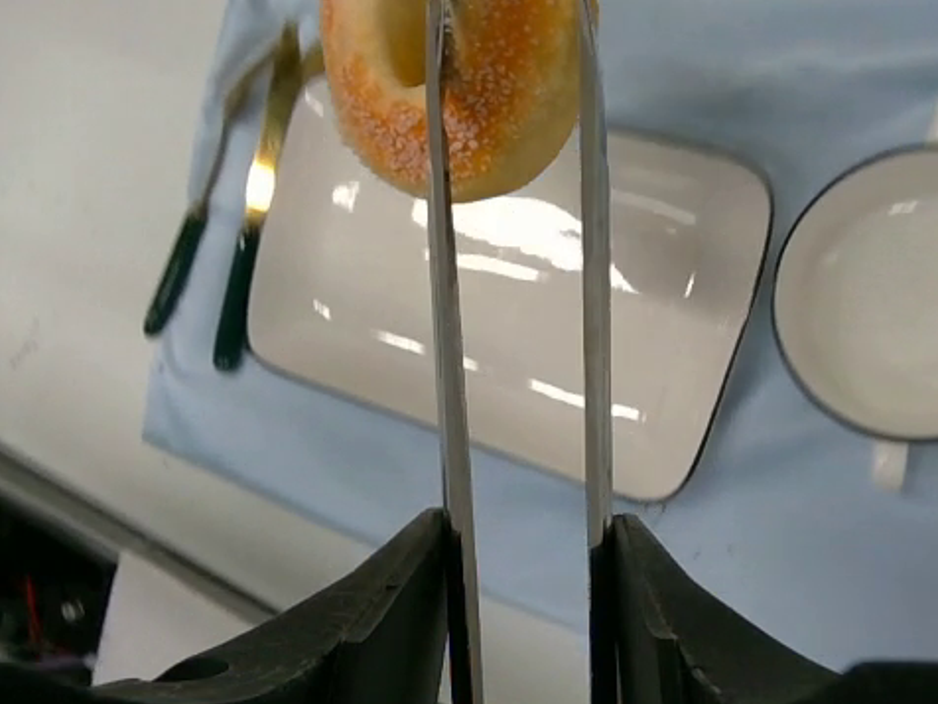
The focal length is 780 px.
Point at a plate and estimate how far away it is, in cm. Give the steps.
Pixel: (931, 290)
Edge pixels: (929, 146), (929, 438)
Size in pixels = 438 - 146 = 292 px
True size ~ 10.5 cm
Depth = focal length * true size / size in pixels = 780 * 10.5 / 292 = 28.0 cm
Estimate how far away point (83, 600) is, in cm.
49.7
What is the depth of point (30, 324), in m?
0.506
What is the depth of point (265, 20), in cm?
41.9
